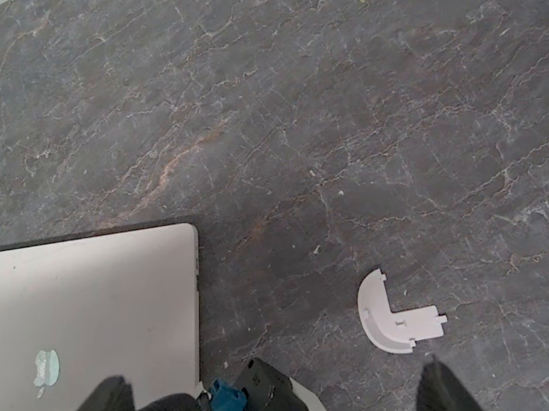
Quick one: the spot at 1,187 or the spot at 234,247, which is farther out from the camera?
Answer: The spot at 1,187.
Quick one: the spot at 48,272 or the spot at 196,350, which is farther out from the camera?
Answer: The spot at 48,272.
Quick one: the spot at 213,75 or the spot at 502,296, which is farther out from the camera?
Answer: The spot at 213,75.
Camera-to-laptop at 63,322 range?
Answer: 44.5 cm.
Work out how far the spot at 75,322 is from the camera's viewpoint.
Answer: 44.1 cm.
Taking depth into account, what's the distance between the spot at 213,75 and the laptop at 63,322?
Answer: 26.4 cm.
